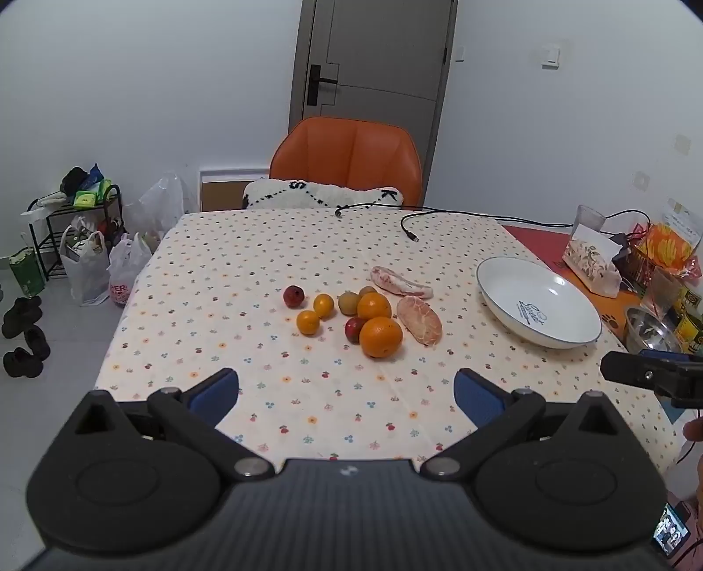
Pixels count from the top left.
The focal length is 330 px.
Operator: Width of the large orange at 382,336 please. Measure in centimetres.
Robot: 4.2 cm
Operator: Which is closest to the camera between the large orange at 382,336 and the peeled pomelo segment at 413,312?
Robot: The large orange
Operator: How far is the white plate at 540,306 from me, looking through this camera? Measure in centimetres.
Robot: 43.6 cm
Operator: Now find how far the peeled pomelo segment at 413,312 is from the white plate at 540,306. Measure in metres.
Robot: 0.225 m
